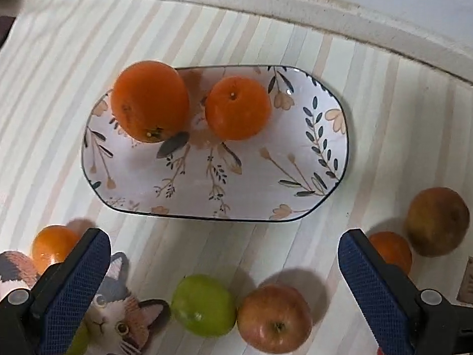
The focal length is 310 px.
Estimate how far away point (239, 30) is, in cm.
36.6
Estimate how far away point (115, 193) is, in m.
0.306
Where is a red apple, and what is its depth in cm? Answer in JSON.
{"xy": [274, 318], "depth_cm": 20.8}
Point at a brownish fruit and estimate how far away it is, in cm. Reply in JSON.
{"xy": [438, 220], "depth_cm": 21.1}
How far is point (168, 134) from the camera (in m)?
0.287
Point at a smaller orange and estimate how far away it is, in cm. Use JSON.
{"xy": [238, 106], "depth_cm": 27.4}
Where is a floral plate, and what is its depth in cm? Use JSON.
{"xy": [276, 178], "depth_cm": 29.4}
